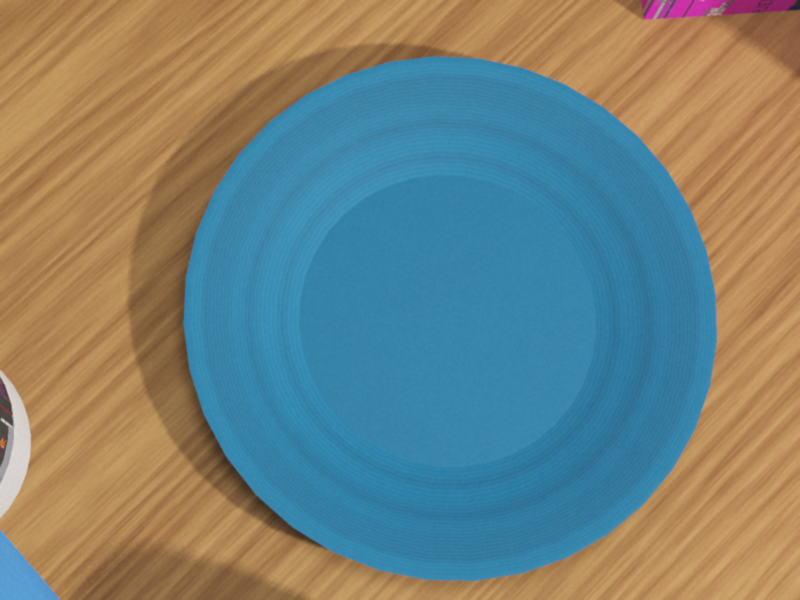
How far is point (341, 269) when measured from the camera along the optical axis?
658 mm

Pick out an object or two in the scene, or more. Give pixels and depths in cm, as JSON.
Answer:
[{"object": "plate", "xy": [450, 318], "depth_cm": 65.7}]

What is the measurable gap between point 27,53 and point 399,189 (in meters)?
0.171

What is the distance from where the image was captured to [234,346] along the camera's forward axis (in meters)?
0.636

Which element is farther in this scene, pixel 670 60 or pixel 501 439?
pixel 670 60

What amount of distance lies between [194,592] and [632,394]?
19.7cm

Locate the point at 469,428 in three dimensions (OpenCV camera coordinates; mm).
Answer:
(29, 53, 647)

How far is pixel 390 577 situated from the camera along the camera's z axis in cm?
63.6

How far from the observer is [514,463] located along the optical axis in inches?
25.35

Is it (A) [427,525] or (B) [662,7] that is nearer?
(A) [427,525]

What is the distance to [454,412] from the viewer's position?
0.648 m

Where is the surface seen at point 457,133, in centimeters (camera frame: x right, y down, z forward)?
(2.5, -7.1, 66.8)

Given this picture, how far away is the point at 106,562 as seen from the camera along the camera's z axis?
62.9cm

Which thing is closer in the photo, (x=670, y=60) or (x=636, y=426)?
(x=636, y=426)

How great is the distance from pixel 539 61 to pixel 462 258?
9.8 cm

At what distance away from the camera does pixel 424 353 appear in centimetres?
65.3

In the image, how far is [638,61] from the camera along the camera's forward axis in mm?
692

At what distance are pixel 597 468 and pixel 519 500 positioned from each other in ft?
0.114
